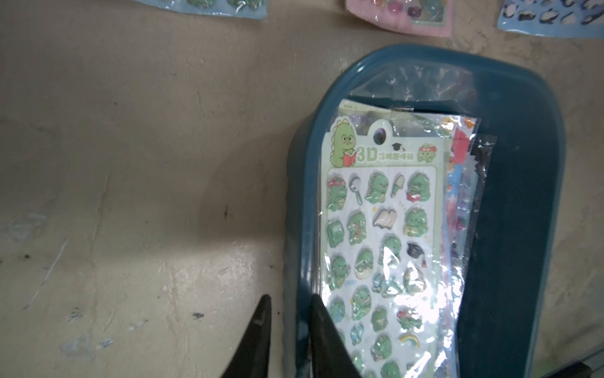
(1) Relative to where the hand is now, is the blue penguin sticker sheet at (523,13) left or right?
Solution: Right.
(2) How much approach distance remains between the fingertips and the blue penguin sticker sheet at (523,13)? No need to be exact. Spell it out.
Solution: One hundred seventy millimetres.
